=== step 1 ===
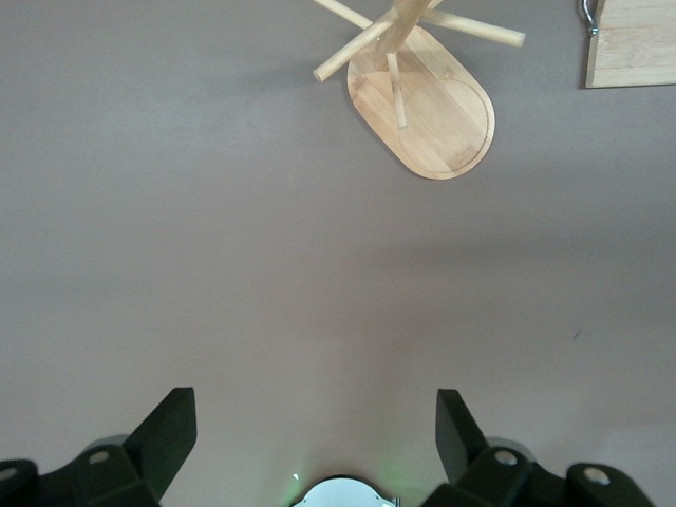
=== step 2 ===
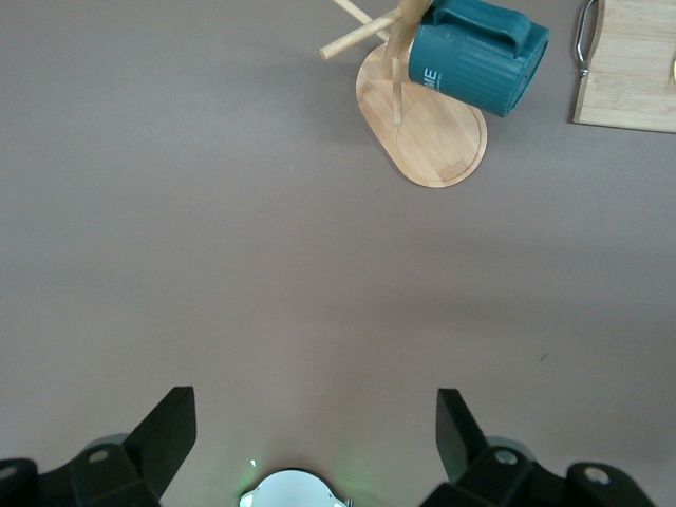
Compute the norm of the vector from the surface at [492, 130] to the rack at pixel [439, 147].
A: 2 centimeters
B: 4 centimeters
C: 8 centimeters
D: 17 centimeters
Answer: C
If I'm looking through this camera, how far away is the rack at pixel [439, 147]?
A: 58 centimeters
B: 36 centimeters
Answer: A
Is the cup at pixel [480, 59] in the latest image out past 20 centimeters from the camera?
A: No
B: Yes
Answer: B
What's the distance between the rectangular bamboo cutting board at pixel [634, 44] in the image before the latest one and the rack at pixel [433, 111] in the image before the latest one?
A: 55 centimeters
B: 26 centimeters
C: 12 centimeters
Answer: B
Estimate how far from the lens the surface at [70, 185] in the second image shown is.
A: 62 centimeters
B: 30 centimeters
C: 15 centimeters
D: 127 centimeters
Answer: A
